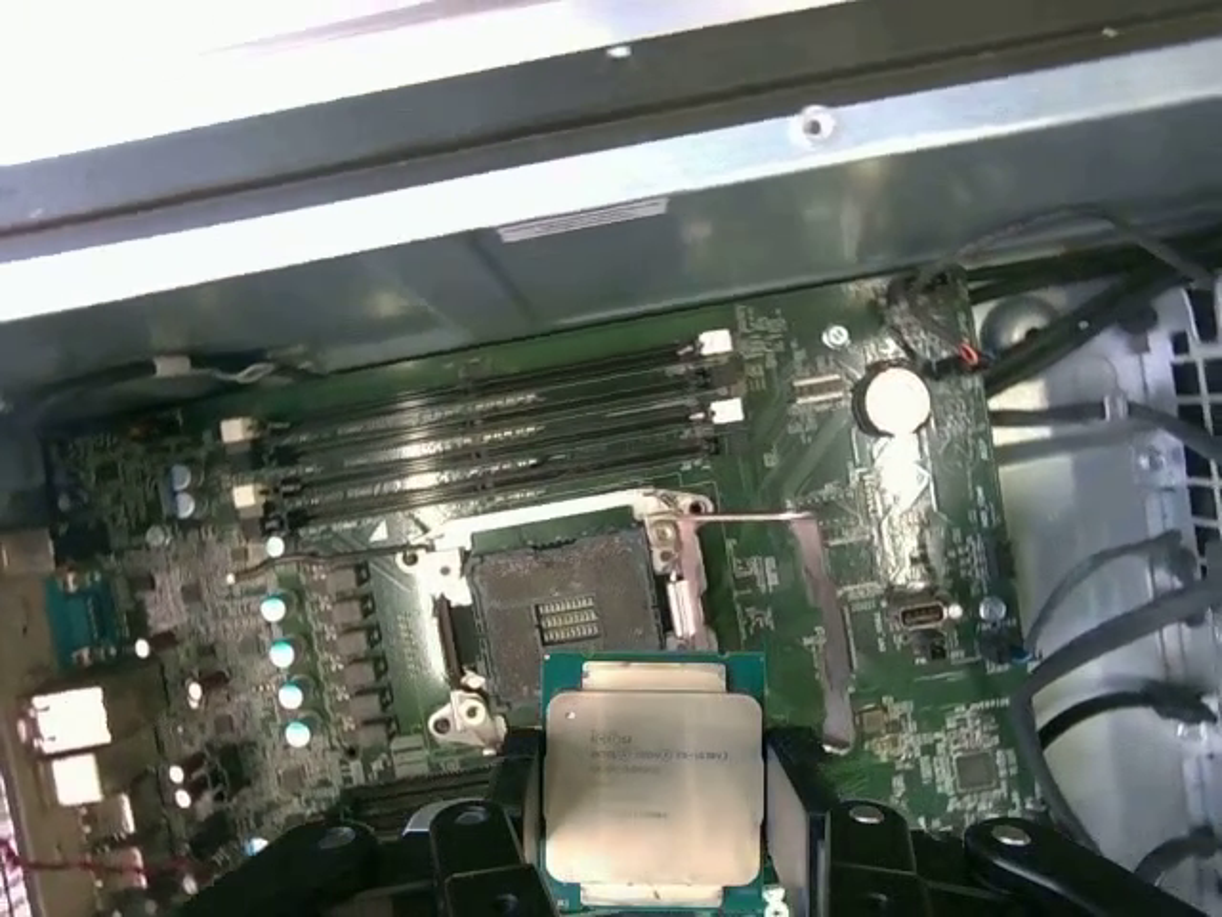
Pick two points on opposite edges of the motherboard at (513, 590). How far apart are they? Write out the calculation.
Actual size ≈ 30.5 cm
Endpoints: (51, 631), (1005, 547)
Size in the image = sqrt((1005 - 51)^2 + (631 - 547)^2) = 958 px
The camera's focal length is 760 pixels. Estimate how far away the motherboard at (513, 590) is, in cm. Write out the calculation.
Distance from the camera = focal length * actual size / size in the image = 760 * 30.5 / 958 = 24.2 cm
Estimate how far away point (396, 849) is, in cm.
10.7
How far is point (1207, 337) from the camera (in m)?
0.23
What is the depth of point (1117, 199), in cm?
19.5
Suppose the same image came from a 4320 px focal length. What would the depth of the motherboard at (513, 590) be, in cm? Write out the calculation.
Distance from the camera = focal length * actual size / size in the image = 4320 * 30.5 / 958 = 137.5 cm
